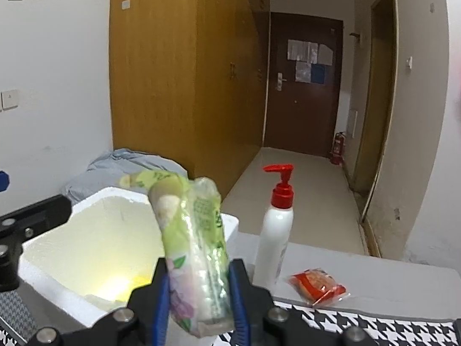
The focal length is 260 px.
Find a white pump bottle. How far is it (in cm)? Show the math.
Pixel: (273, 232)
Edges: (261, 226), (291, 230)
Size in the image = √((291 - 261)² + (230 - 226)²) = 30 px
Actual size ≈ 3.8 cm
Depth = focal length × actual size / size in the image = 260 × 3.8 / 30 = 32.9 cm
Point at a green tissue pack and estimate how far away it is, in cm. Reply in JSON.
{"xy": [195, 249], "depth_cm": 10.9}
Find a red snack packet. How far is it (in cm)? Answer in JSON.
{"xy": [317, 285], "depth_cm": 34.7}
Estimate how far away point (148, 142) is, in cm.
152.2
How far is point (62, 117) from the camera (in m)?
1.183
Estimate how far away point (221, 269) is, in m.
0.109
